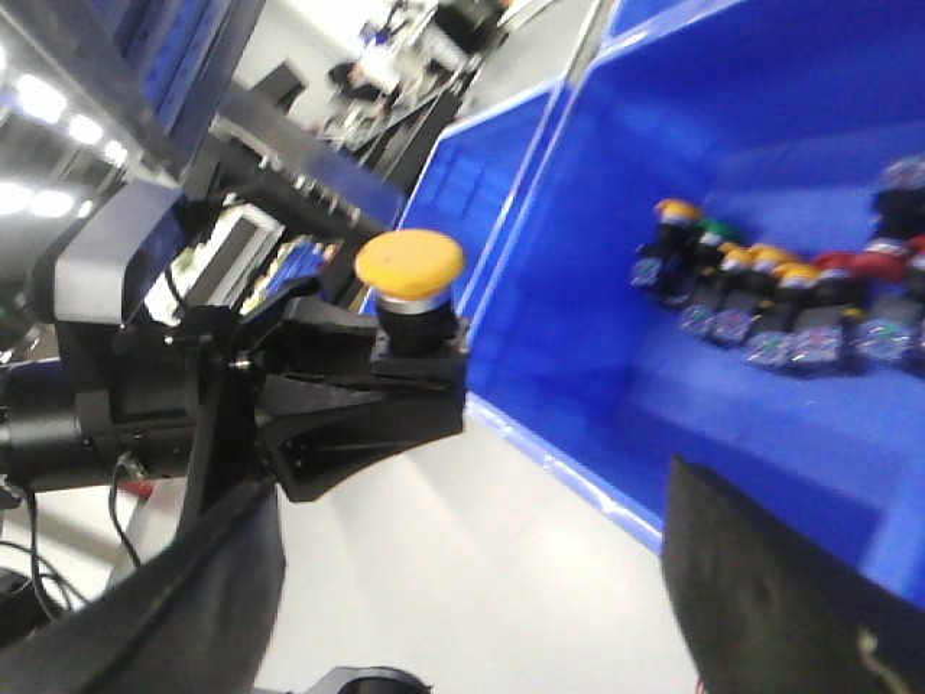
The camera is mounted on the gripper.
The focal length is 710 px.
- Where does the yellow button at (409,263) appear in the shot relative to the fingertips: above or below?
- above
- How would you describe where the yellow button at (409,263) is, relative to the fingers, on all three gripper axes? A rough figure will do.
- left by 2 cm, then up by 1 cm, then forward by 14 cm
